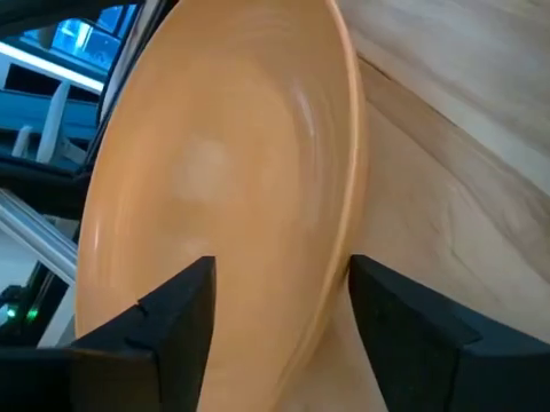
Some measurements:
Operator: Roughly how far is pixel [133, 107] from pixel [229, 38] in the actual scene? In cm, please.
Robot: Close to 7.8cm.
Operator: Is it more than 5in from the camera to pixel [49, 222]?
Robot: yes
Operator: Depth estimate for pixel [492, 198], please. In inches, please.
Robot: Roughly 3.8in.
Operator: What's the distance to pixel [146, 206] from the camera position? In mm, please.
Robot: Somewhere near 214mm.
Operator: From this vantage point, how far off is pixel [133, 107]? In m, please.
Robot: Roughly 0.219m from the viewpoint.
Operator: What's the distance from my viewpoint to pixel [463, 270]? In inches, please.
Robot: Looks like 3.9in.
